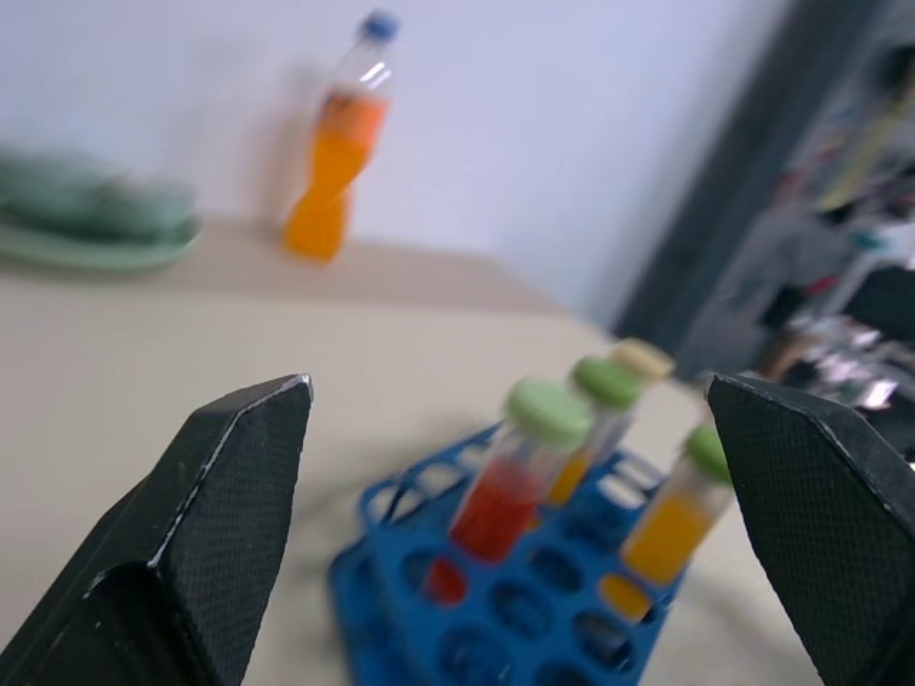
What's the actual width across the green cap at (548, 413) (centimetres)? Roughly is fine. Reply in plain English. The span of the green cap at (548, 413) from edge to edge is 3 centimetres.
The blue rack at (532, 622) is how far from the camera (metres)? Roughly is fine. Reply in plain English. From where the picture was taken, the blue rack at (532, 622) is about 0.22 metres away.
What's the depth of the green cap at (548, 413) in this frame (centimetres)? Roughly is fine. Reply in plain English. Along the camera's viewing axis, the green cap at (548, 413) is 21 centimetres out.
